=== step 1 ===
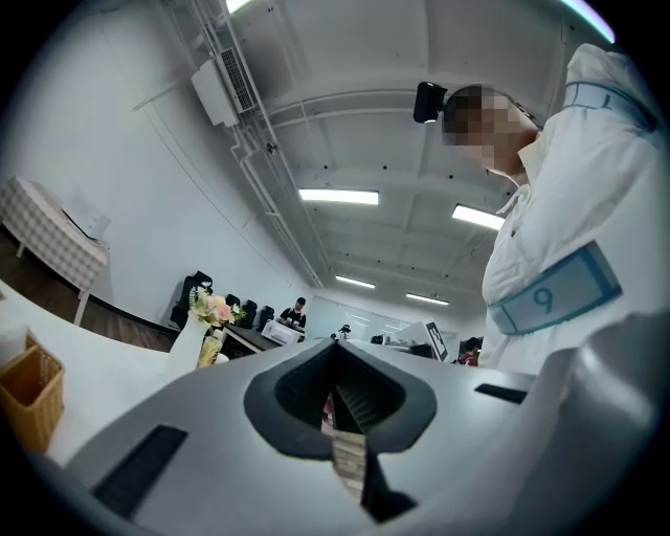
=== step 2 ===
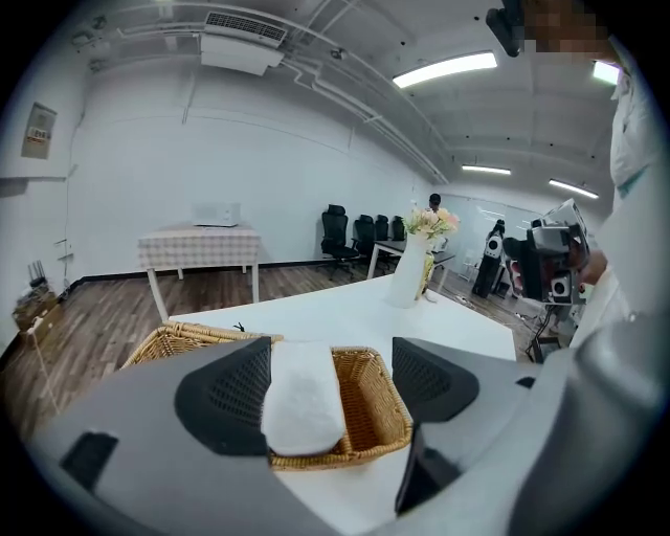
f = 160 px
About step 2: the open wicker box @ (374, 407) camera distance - 16cm.
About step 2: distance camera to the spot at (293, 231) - 245cm.
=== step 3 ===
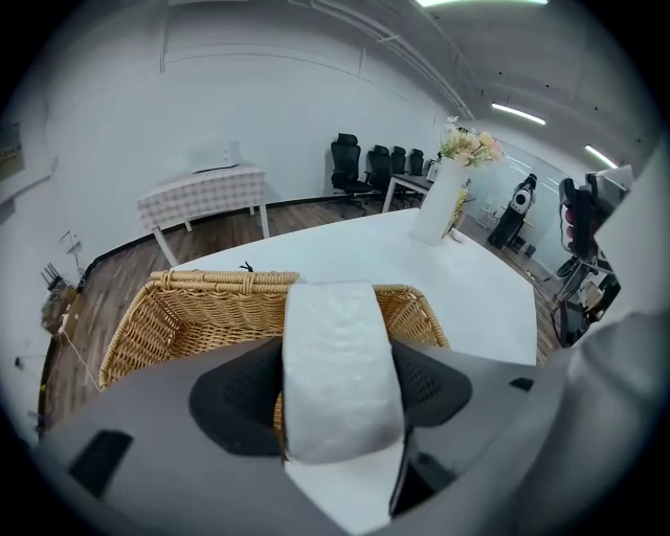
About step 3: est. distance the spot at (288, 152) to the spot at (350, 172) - 97cm.
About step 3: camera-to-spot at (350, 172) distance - 225cm.
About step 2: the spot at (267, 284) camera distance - 191cm.
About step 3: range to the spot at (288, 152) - 184cm.
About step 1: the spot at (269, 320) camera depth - 200cm.
